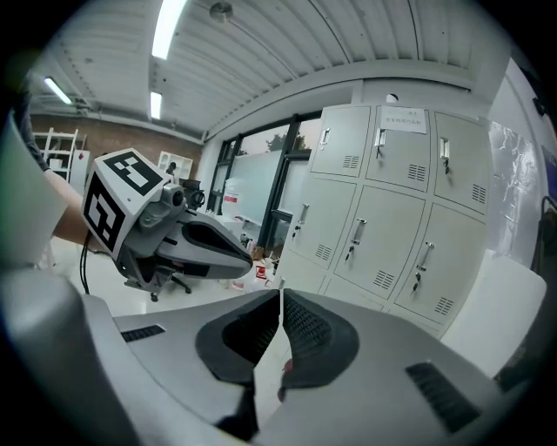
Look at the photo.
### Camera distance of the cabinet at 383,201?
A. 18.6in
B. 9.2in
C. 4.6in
A

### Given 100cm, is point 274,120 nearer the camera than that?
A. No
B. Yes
A

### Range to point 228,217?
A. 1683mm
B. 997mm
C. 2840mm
A

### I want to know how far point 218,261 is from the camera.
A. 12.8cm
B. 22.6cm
A

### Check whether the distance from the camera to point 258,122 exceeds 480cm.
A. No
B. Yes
A

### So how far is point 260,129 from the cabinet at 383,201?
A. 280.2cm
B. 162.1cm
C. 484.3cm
A

